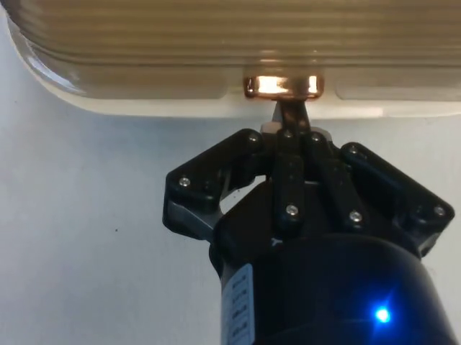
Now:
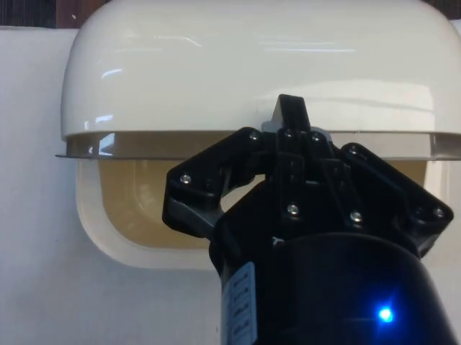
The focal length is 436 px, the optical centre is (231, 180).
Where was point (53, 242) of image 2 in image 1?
[9, 110]
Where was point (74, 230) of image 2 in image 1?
[32, 95]
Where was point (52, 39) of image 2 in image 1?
out of view
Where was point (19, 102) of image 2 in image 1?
out of view
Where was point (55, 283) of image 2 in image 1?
[17, 159]
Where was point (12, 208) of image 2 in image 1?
out of view
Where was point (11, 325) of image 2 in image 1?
out of view
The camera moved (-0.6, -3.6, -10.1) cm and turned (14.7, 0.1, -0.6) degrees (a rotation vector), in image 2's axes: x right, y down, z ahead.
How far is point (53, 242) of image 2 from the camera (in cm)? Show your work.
Match in image 1: (9, 110)
Lens distortion: small
Without the rotation = (9, 110) rotated by (-14.7, -0.1, 0.6) degrees = (10, 220)
Parallax in x = 10 - 53 = -43 px
Pixels from centre = 10 - 231 = -221 px
Depth = (focal length * move right - pixels from centre * move ahead) / parallax = (436 * (-0.6) - (-221) * (-10.1)) / (-43) = (-261.6 - 2232.1) / (-43) = -2493.7 / (-43) = 58.0 cm
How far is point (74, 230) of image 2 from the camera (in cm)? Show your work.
Match in image 1: (32, 95)
Lens distortion: small
Without the rotation = (32, 95) rotated by (-14.7, -0.1, 0.6) degrees = (35, 206)
Parallax in x = 35 - 74 = -39 px
Pixels from centre = 35 - 231 = -196 px
Depth = (focal length * move right - pixels from centre * move ahead) / parallax = (436 * (-0.6) - (-196) * (-10.1)) / (-39) = (-261.6 - 1979.6) / (-39) = -2241.2 / (-39) = 57.5 cm
